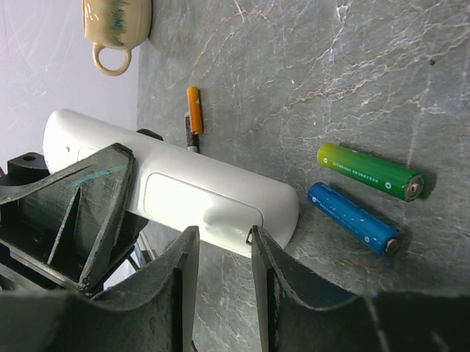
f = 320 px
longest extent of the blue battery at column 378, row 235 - 42 millimetres.
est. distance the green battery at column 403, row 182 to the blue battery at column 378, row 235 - 20 millimetres.
